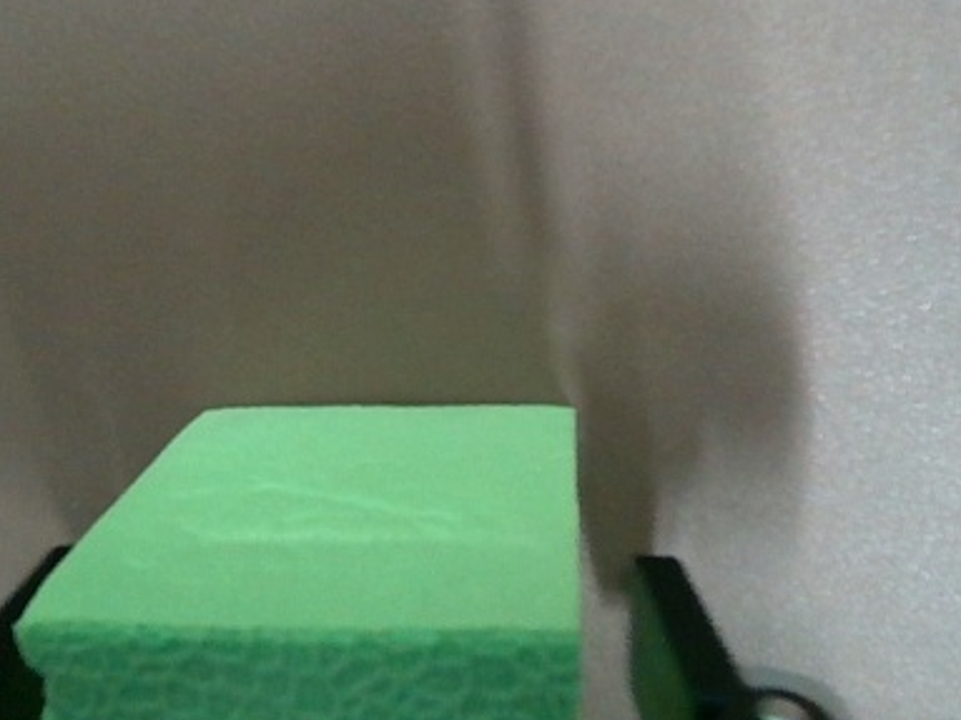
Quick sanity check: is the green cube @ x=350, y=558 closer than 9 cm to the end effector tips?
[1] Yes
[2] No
[1]
